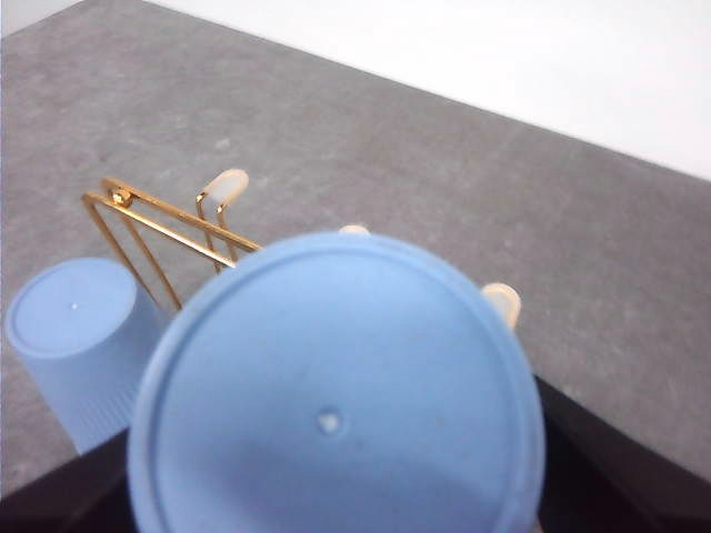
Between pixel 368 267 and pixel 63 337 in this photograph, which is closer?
pixel 368 267

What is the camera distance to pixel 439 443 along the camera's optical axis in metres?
0.072

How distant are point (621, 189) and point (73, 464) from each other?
492 mm

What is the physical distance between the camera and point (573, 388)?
13.75 inches

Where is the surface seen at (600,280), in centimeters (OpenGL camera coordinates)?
(18.9, -1.2, -40.5)

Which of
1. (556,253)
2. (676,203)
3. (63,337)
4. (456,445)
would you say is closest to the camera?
(456,445)

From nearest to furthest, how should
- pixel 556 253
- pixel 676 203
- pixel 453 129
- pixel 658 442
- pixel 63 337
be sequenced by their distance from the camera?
pixel 63 337 < pixel 658 442 < pixel 556 253 < pixel 676 203 < pixel 453 129

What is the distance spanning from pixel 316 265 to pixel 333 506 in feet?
0.116

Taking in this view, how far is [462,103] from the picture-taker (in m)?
0.556

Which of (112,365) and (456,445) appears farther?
(112,365)

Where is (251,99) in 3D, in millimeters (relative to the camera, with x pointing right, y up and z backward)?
(-129, 188, -572)

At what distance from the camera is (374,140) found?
1.711ft

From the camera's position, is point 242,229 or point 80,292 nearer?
point 80,292

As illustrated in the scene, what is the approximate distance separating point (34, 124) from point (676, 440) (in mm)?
665

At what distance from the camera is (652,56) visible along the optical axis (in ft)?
1.413

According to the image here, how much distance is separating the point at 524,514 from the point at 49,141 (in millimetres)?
609

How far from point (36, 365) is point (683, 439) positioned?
370 mm

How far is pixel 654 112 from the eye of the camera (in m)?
0.466

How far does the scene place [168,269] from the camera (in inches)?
16.75

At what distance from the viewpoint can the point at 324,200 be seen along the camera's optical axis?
1.541 feet

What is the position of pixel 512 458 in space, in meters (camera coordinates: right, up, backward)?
(0.021, -0.027, -0.072)

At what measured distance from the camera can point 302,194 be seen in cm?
47.5
